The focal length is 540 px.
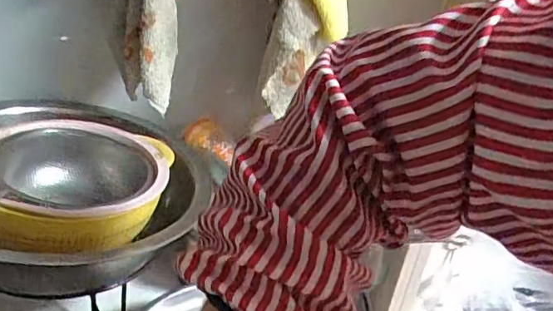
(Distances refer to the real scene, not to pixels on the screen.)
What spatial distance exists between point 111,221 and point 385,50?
374 mm

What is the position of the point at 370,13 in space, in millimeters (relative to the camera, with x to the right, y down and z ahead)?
(135, -205, 791)

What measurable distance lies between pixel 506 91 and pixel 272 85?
0.44 m

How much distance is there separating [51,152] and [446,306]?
0.59m

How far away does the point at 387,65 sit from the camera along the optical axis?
30.3 centimetres

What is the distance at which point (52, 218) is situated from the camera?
0.53 metres

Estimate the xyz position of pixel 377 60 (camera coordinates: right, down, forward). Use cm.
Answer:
(5.7, -5.4, 31.0)

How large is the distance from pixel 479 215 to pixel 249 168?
129 mm

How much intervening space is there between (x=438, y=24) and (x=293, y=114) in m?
0.10

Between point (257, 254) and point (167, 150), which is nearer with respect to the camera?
point (257, 254)

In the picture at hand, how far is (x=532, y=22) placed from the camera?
27.8 cm

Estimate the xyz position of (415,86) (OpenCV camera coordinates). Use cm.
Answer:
(7.4, -3.7, 29.5)

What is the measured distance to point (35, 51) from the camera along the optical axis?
872mm

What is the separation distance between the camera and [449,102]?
0.28m

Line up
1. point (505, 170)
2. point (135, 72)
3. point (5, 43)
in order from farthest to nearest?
point (5, 43), point (135, 72), point (505, 170)

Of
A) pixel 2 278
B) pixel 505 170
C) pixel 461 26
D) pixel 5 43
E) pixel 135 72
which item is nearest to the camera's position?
pixel 505 170

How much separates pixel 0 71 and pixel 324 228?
82.3cm

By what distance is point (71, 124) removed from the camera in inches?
27.69

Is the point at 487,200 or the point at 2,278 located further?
the point at 2,278

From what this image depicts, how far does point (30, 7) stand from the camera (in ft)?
2.61

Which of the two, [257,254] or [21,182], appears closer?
[257,254]

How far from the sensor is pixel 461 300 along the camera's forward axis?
813 millimetres

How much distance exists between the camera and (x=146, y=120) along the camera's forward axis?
2.510 ft
